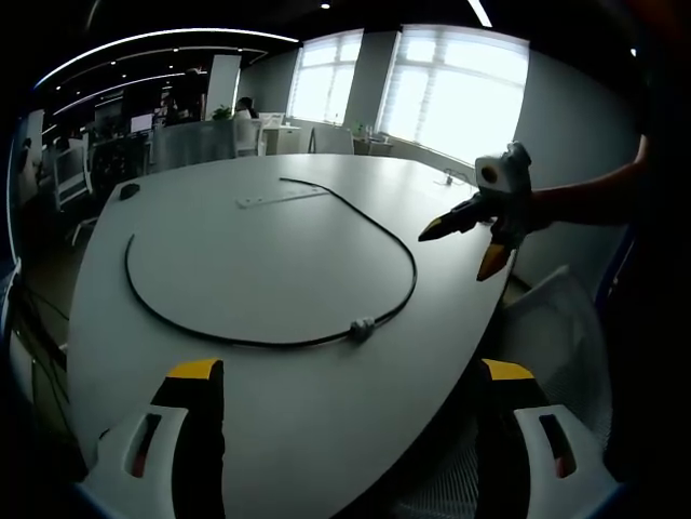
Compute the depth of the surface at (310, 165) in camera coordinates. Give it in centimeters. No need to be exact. 100 cm
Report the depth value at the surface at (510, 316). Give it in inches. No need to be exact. 14 in
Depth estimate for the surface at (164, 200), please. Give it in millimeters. 492 mm
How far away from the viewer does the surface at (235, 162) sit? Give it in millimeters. 887 mm
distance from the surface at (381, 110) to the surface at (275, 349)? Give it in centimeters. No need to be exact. 337 cm
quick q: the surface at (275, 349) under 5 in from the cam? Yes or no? No
